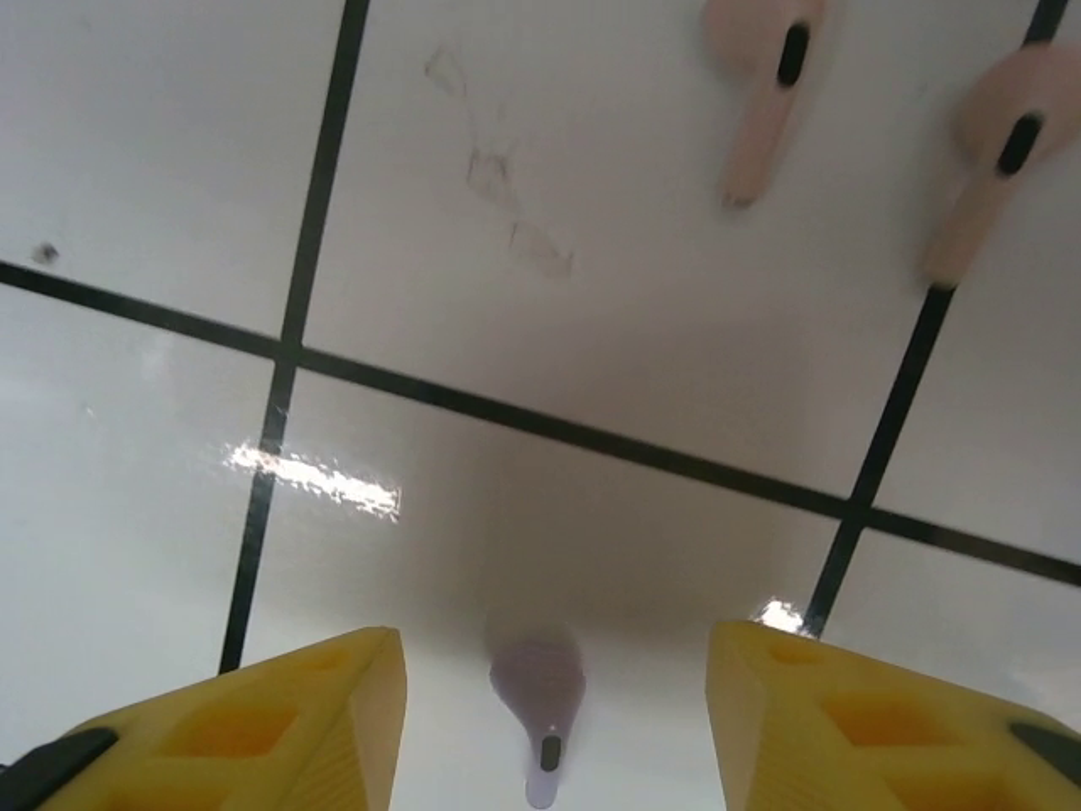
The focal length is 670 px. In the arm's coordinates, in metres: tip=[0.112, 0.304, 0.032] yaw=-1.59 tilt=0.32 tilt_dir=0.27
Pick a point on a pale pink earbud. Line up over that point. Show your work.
Pale pink earbud: pixel (1019, 117)
Where the gripper would land: (566, 585)
Gap right in the picture ≈ 0.064 m
Gap up in the picture ≈ 0.072 m
Picture right, in the arm's axes = (cos(yaw), sin(yaw)) = (cos(-1.59), sin(-1.59)) = (-0.019, -1.000)
Picture up, in the arm's axes = (-sin(yaw), cos(yaw)) = (1.000, -0.019)
Move = gap right * picture right + gap up * picture up = 0.064 * (-0.019, -1.000) + 0.072 * (1.000, -0.019) = (0.071, -0.065) m
Goal = tip + move = (0.112, 0.304) + (0.071, -0.065) = (0.183, 0.239) m
Length of the move = sqrt(0.071^2 + (-0.065)^2) = 0.096 m
Lined up already (within 0.02 m)? 0.096 >= 0.02, so no
